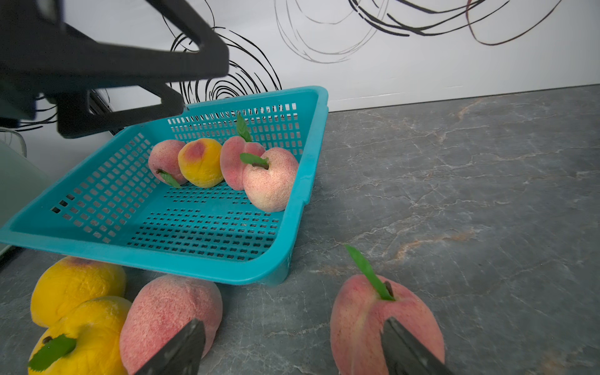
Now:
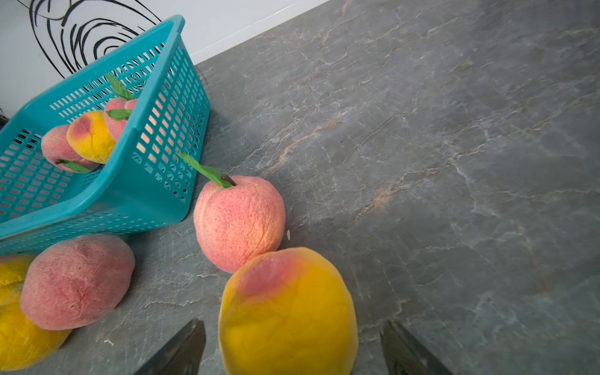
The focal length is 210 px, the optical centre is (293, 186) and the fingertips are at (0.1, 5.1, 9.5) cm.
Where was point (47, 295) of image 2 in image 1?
[154, 343]
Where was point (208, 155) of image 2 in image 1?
[307, 216]
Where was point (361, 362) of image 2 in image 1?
out of view
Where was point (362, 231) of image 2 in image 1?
out of view
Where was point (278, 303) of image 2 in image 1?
out of view
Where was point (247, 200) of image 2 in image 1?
[425, 332]
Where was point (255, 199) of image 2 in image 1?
[431, 332]
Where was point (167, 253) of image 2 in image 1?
[255, 317]
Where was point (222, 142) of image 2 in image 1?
[323, 207]
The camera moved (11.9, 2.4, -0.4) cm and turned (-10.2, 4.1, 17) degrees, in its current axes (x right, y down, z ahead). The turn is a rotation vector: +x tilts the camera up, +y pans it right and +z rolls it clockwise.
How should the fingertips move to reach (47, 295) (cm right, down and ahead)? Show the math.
Match in image 1: (154, 343)
Lens distortion: small
Corrected for the turn = (154, 343) rotated by (10.2, -4.1, -17) degrees = (194, 328)
Disparity in x = 194 - 47 = 147 px
Pixels from centre = 194 - 293 = -99 px
Depth = (focal length · move right - pixels from centre · move ahead) / disparity = (210 · 11.9 - (-99) · (-0.4)) / 147 = (2499 - 39.6) / 147 = 2459.4 / 147 = 16.7 cm
Right of the camera ≈ -19.6 cm
Down from the camera ≈ 8.1 cm
From the fingertips = (right, down, depth) - fingertips = (-19.6, 8.1, 16.7) - (0.1, 5.1, 9.5) = (-19.7, 3.0, 7.2) cm
Between the fingers? no
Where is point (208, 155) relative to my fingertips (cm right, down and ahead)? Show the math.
Match in image 1: (307, 216)
Lens distortion: small
Corrected for the turn = (307, 216) rotated by (10.2, -4.1, -17) degrees = (295, 176)
Disparity in x = 295 - 208 = 87 px
Pixels from centre = 295 - 293 = 2 px
Depth = (focal length · move right - pixels from centre · move ahead) / disparity = (210 · 11.9 - 2 · (-0.4)) / 87 = (2499 - (-0.8)) / 87 = 2499.8 / 87 = 28.7 cm
Right of the camera ≈ -11.7 cm
Down from the camera ≈ -4.0 cm
From the fingertips = (right, down, depth) - fingertips = (-11.7, -4.0, 28.7) - (0.1, 5.1, 9.5) = (-11.8, -9.1, 19.2) cm
Between the fingers? no
